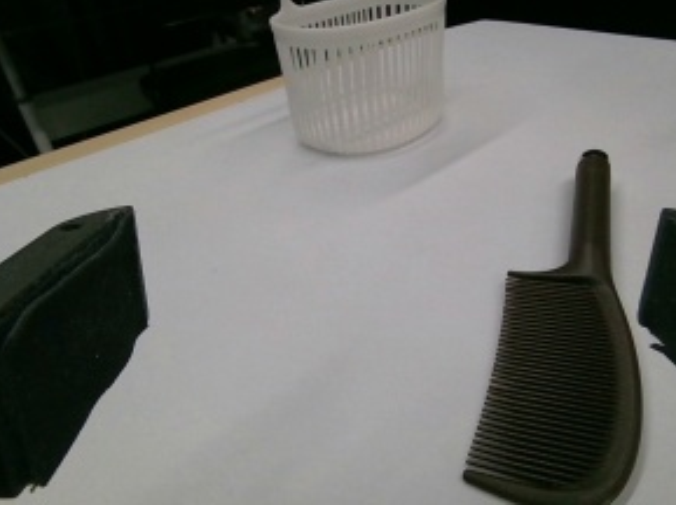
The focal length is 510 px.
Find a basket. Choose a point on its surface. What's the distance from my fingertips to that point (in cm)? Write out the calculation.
Where the fingertips would meet: pixel (403, 233), depth ≈ 11.2 cm
Basket: pixel (359, 40), depth ≈ 31.9 cm
Ahead = object depth - fingertip depth = 31.9 - 11.2 = 20.7 cm
Right of the fingertips ≈ -0.9 cm
Down from the fingertips ≈ -11.8 cm
Distance = sqrt(ahead^2 + right^2 + down^2) = sqrt(20.7^2 + (-0.9)^2 + (-11.8)^2) = 23.8 cm
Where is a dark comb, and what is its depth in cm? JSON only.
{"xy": [555, 445], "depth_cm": 16.6}
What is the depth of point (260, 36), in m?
1.760
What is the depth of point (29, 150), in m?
1.596
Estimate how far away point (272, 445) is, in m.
0.181
